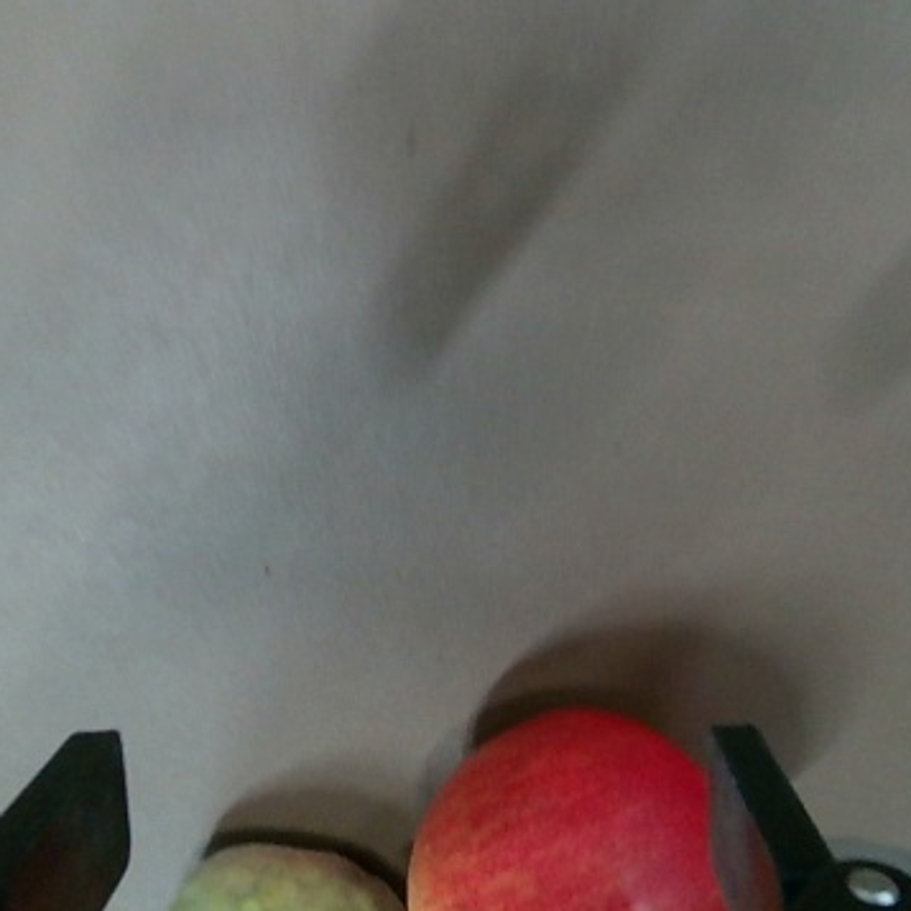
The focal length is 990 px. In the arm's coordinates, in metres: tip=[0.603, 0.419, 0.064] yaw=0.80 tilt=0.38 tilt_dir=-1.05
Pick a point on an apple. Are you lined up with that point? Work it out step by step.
Apple: pixel (560, 861)
Going straight down, the gripper lands at: (465, 515)
Offset right in the picture ~ 0.025 m
Offset up in the picture ~ -0.053 m
Picture right, in the arm's axes = (cos(yaw), sin(yaw)) = (cos(0.80), sin(0.80)) = (0.697, 0.717)
Picture up, in the arm's axes = (-sin(yaw), cos(yaw)) = (-0.717, 0.697)
Move = offset right * picture right + offset up * picture up = 0.025 * (0.697, 0.717) + (-0.053) * (-0.717, 0.697) = (0.055, -0.019) m
Goal = tip + move = (0.603, 0.419) + (0.055, -0.019) = (0.658, 0.400) m
Length of the move = sqrt(0.055**2 + (-0.019)**2) = 0.058 m
Lined up (within 0.02 m)? 0.058 >= 0.02, so no
